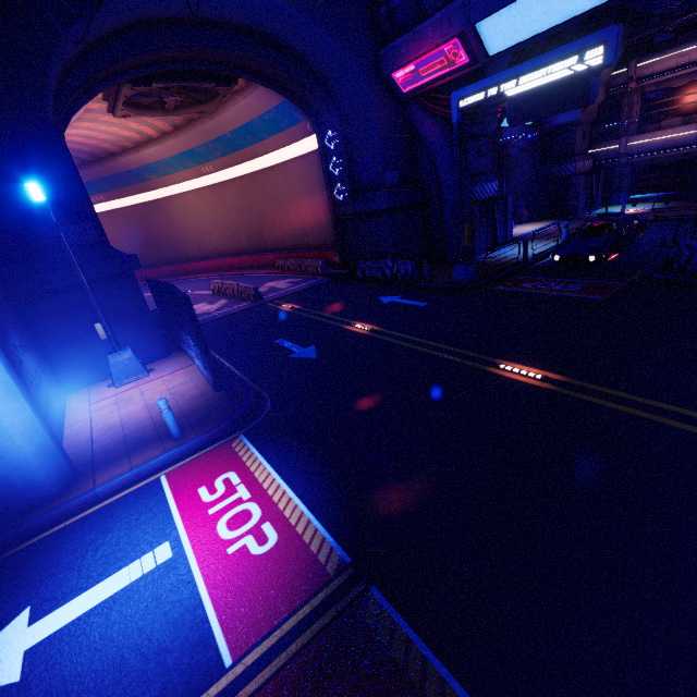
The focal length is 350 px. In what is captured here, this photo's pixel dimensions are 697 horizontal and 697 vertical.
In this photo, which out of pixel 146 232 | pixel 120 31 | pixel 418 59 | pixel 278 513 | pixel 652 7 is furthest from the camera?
pixel 146 232

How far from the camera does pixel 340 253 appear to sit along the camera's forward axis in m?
23.5

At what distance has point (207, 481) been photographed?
22.8 feet

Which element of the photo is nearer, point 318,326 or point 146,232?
point 318,326

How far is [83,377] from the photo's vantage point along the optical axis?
12.2 meters

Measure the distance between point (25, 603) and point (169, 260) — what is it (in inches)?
1479

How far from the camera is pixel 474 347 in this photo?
1014 centimetres

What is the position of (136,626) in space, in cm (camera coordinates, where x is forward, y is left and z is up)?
(461, 280, -368)

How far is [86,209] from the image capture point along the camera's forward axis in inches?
456

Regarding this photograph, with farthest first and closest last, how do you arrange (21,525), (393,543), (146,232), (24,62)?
1. (146,232)
2. (24,62)
3. (21,525)
4. (393,543)

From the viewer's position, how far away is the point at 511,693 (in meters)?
3.39

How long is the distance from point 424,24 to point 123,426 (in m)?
18.6

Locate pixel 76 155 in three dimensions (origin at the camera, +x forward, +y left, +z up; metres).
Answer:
(29.81, 23.24, 16.54)

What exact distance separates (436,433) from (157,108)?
24577 millimetres

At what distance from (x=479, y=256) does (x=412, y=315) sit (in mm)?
8948

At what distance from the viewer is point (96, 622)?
4.76 m

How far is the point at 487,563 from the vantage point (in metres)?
4.54

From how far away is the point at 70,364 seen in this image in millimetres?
11898

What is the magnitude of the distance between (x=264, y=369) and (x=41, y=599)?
715cm

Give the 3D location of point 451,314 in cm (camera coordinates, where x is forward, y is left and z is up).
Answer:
(1294, -382, 127)

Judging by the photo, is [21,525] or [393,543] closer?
[393,543]

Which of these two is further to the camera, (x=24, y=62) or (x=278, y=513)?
(x=24, y=62)

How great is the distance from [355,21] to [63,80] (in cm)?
1208
